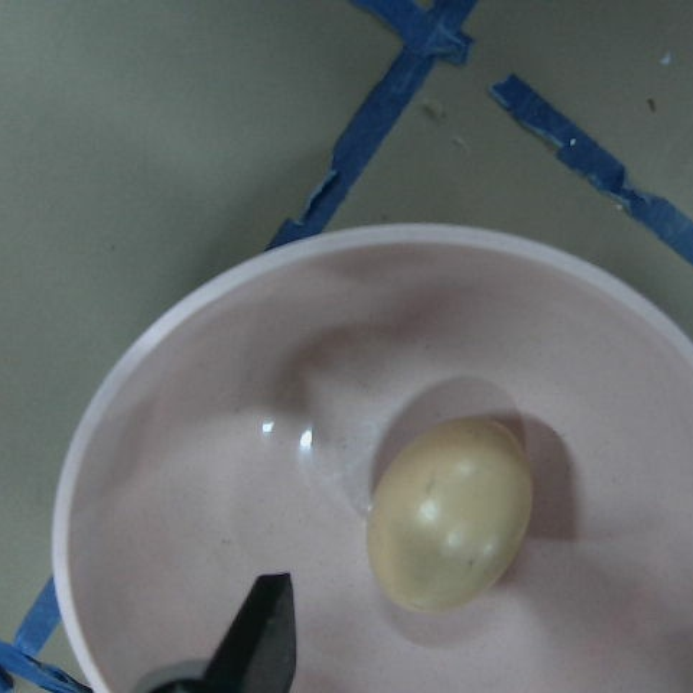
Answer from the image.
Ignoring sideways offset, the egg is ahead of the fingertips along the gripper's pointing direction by 1.4 centimeters.
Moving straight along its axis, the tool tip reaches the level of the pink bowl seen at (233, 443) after 2.8 centimeters.
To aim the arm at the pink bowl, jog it 7.0 centimeters left and 2.8 centimeters up.
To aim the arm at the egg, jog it 1.1 centimeters left and 1.2 centimeters up.
